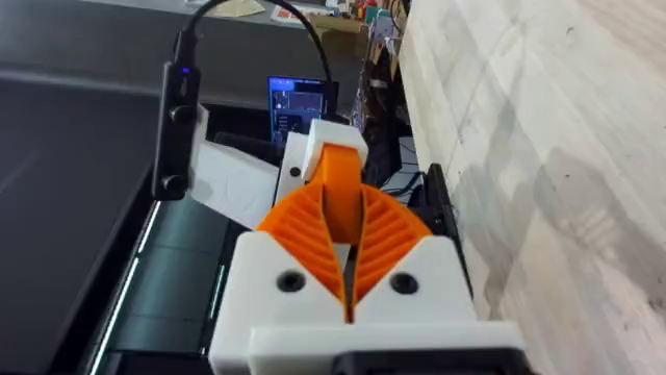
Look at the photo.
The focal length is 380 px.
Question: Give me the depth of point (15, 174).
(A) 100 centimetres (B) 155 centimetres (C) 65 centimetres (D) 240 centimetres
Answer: D

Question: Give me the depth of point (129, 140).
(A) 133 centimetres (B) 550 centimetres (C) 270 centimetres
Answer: C

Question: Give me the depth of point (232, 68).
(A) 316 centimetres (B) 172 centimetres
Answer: A

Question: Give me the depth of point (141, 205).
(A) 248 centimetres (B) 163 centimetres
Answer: A

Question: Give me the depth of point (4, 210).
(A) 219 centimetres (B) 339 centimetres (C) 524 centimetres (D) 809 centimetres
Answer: A

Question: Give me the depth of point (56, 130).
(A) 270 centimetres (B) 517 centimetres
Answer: A

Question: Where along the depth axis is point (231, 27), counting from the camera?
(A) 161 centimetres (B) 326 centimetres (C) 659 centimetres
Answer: B

